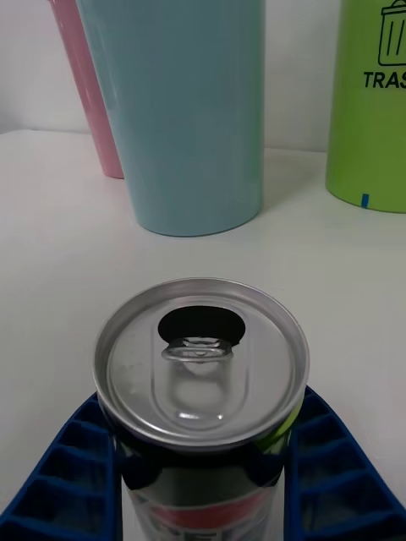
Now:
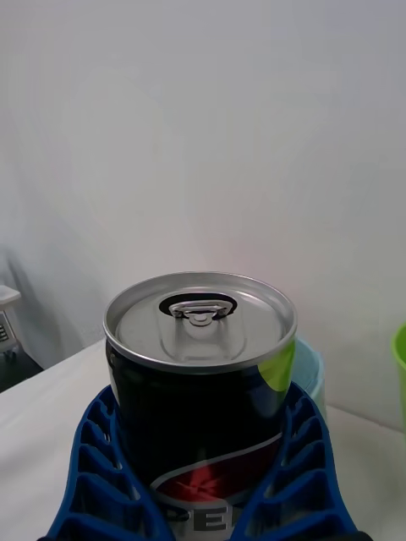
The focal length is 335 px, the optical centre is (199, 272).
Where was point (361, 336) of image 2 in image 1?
[293, 39]
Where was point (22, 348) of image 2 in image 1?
out of view
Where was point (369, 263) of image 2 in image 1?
out of view
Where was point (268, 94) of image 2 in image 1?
out of view
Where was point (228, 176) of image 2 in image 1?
out of view
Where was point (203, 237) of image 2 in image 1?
out of view
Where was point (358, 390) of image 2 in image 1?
[281, 117]
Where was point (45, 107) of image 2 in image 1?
out of view
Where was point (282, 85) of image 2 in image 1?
out of view
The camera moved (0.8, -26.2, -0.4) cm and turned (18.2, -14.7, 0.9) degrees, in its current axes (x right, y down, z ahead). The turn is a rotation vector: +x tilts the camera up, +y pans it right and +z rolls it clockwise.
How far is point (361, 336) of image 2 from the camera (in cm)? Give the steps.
Match in image 1: (293, 39)
Lens distortion: too large to triangulate
Estimated depth ~ 47.6 cm
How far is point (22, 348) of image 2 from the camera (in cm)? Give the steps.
Match in image 1: out of view, so can't triangulate
Estimated depth ~ 321.9 cm
